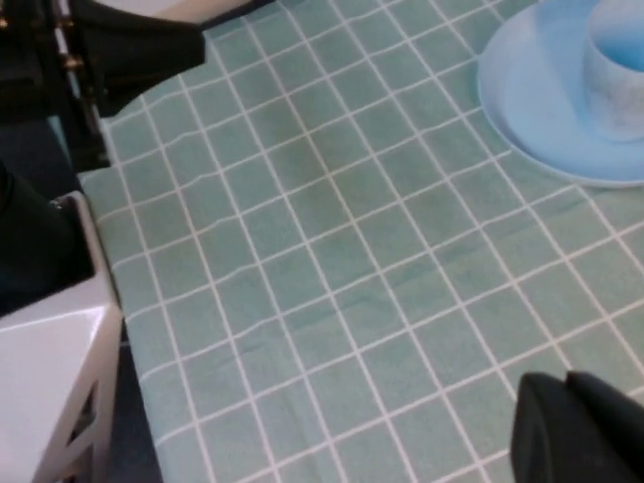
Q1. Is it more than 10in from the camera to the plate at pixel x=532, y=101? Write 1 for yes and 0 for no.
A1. 1

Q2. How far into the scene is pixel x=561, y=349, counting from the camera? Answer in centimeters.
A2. 39.7cm

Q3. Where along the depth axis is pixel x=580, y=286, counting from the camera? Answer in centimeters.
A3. 41.4cm

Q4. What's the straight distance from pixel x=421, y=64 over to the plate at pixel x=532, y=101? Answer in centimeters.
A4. 9.8cm

